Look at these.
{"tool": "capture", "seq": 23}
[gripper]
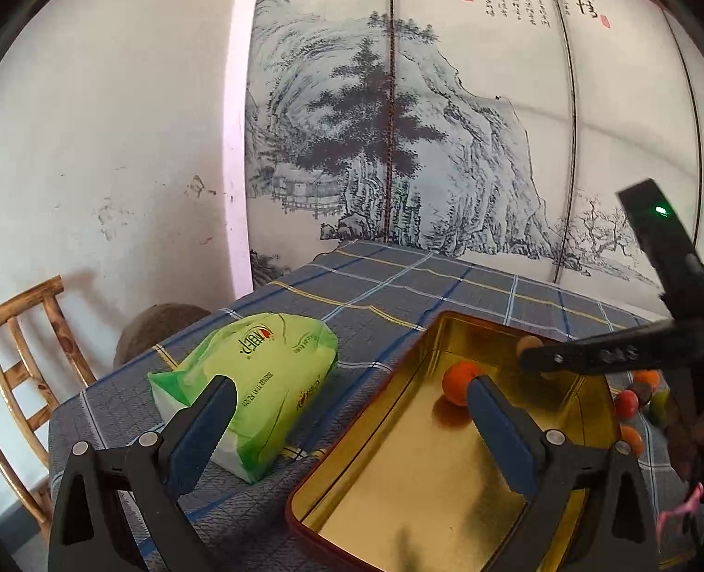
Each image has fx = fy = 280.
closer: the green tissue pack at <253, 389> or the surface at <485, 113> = the green tissue pack at <253, 389>
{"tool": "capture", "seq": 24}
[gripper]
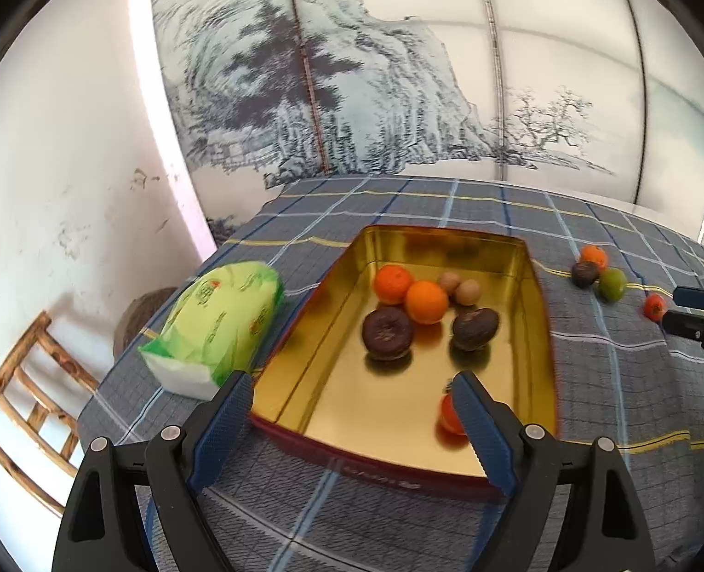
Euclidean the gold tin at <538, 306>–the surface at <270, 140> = 78.8cm
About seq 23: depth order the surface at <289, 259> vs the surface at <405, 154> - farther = the surface at <289, 259>
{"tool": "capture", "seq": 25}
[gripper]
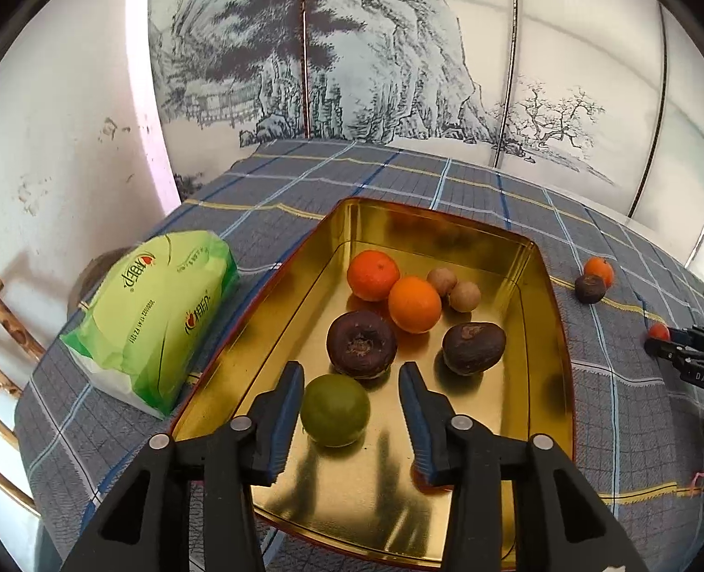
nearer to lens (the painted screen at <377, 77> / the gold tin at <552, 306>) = the gold tin
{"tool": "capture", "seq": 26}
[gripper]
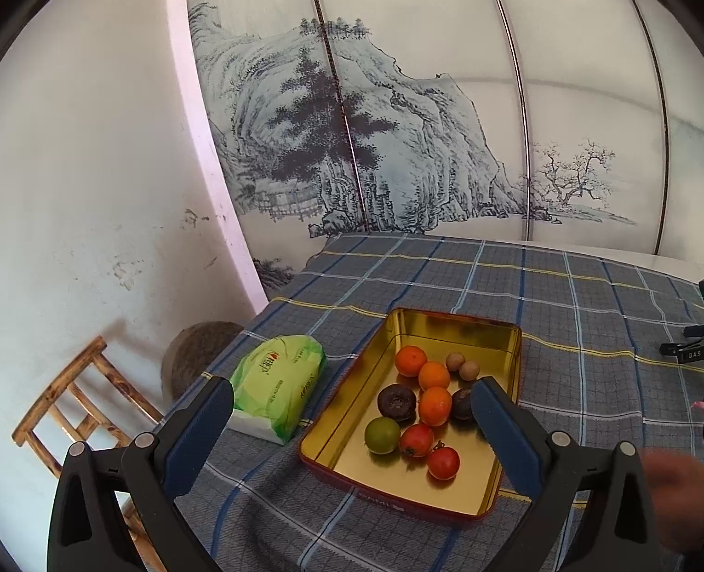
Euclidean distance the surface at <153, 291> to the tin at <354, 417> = 82.2cm
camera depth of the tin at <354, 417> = 29.4cm
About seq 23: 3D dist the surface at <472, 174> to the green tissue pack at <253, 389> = 69.4cm
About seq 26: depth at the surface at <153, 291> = 77.0cm
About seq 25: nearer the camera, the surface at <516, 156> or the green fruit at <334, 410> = the green fruit at <334, 410>
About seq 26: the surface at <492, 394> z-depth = 8.8cm
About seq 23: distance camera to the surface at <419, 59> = 55.1cm
